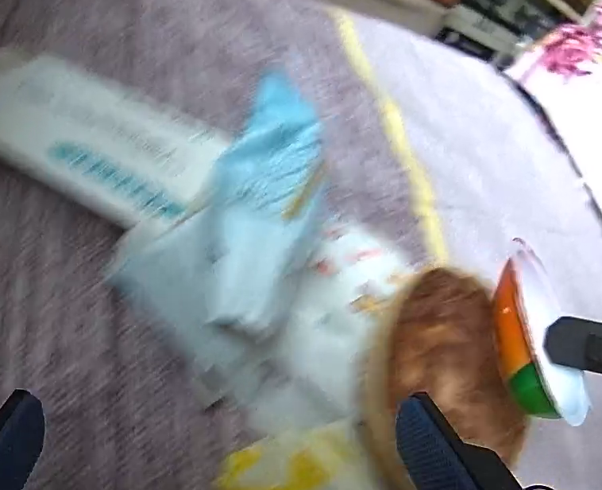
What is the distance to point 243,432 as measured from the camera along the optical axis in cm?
16.5

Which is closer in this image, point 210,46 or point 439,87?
point 210,46

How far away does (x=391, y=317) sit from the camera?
6.62 inches

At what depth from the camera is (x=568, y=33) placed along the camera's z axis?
781 mm

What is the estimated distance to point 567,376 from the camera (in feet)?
0.54

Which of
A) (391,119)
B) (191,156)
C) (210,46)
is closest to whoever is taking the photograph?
(191,156)

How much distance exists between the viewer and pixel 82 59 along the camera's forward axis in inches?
9.29

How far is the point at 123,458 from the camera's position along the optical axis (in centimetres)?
14.2

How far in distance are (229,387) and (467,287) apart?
0.11m

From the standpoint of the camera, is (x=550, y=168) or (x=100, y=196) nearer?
(x=100, y=196)

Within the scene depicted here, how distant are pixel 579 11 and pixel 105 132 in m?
1.88

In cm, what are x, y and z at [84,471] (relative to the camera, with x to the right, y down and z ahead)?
(-6.7, 7.3, 13.3)

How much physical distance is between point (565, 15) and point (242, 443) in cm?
181.7

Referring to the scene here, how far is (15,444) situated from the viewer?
0.08m

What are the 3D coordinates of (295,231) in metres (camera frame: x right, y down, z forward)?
(-0.002, -0.005, 0.177)

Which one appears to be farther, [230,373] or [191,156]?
[191,156]

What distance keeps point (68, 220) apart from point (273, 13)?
0.812 ft

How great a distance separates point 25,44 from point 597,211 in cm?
79.6

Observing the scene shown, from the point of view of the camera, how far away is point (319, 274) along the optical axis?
21.7cm

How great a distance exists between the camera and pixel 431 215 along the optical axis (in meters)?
0.28

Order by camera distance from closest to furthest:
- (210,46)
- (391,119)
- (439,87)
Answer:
1. (210,46)
2. (391,119)
3. (439,87)

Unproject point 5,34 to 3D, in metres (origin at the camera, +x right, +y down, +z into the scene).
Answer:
(-0.163, -0.125, 0.224)

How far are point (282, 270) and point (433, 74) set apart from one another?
317 mm
